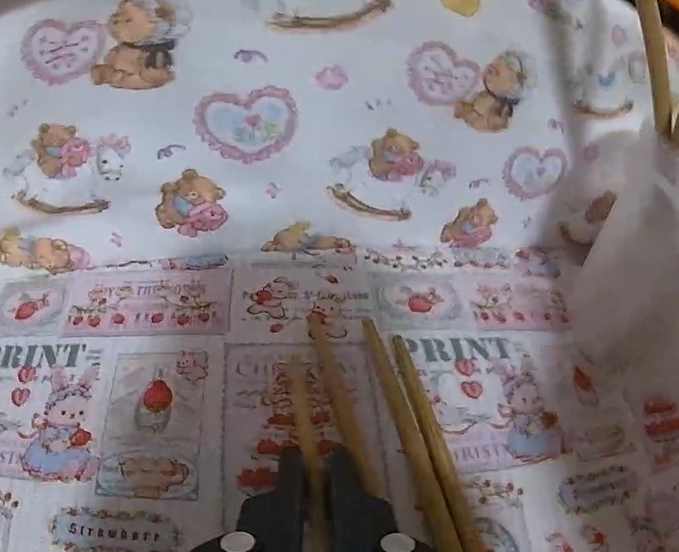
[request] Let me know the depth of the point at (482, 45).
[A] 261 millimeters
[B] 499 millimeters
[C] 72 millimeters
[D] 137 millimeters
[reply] [D] 137 millimeters
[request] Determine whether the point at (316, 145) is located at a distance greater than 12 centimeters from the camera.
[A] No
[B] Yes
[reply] [B] Yes
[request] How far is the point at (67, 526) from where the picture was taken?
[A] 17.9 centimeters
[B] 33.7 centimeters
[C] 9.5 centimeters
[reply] [C] 9.5 centimeters
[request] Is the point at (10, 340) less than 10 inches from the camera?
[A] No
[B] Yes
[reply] [B] Yes
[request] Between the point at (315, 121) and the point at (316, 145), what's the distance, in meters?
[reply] 0.010 meters
